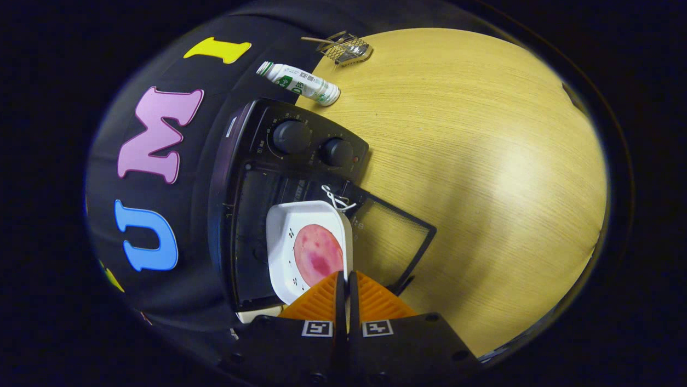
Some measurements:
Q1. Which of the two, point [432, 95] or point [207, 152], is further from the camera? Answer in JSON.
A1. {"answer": "point [207, 152]"}

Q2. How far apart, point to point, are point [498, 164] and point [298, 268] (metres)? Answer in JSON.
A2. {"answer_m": 0.286}

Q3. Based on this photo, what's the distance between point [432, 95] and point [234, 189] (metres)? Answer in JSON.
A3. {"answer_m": 0.300}

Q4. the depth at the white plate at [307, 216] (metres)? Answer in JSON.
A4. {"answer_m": 0.191}

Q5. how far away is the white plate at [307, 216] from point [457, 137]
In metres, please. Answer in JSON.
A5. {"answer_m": 0.222}

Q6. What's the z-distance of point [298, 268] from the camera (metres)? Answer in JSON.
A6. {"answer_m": 0.197}

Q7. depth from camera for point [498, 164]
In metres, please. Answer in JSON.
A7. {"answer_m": 0.153}

